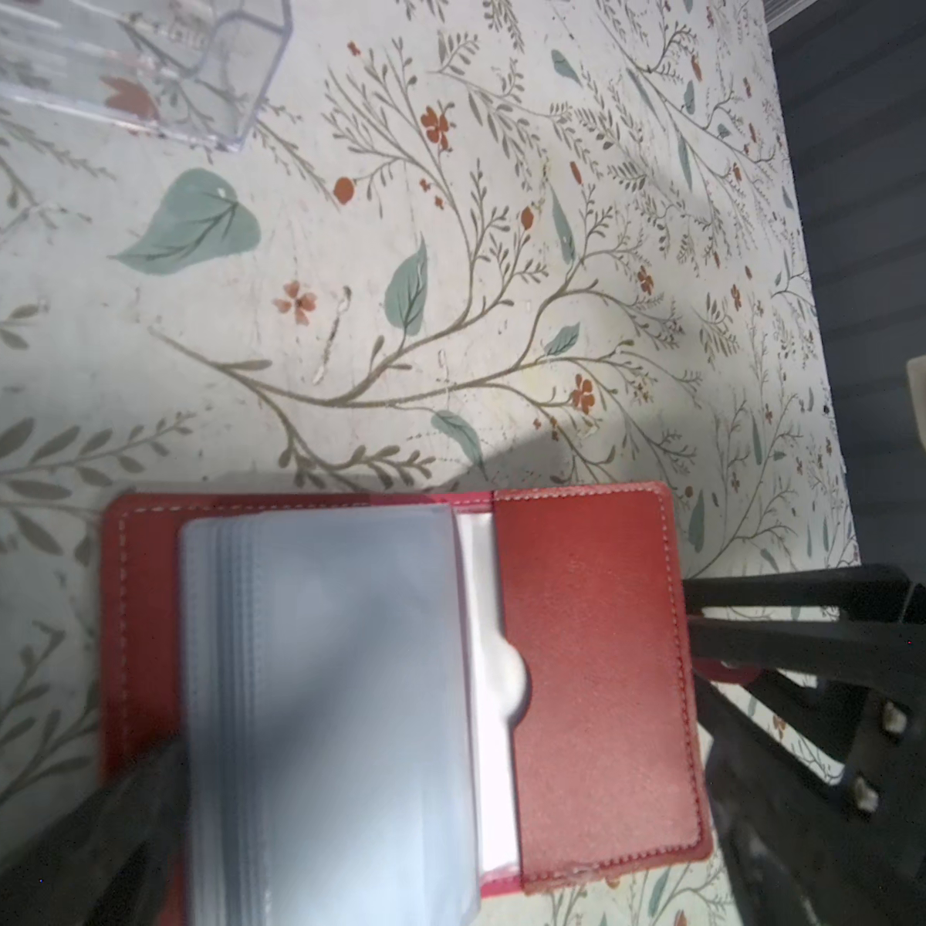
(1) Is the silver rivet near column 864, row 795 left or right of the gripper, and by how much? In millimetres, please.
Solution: right 113
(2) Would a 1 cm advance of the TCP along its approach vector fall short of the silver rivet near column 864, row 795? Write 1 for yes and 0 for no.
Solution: 1
